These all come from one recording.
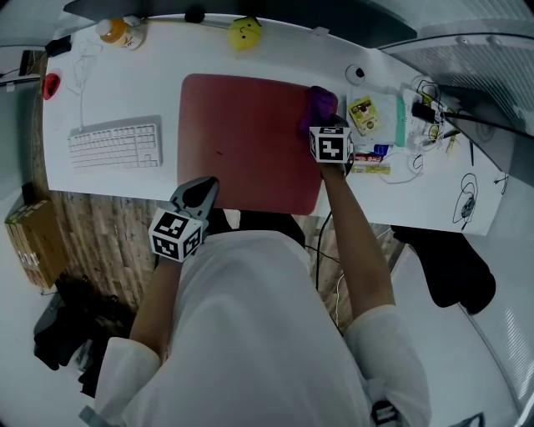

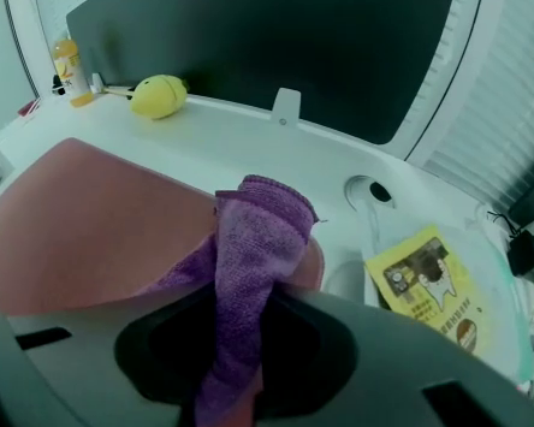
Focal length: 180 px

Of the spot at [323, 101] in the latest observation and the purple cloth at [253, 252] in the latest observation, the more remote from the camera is the spot at [323, 101] in the latest observation.
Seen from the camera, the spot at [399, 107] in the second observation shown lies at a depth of 0.190 m.
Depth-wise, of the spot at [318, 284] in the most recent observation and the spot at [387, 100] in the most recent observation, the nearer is the spot at [318, 284] in the most recent observation.
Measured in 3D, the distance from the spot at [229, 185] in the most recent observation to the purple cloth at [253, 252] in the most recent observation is 0.107 m.
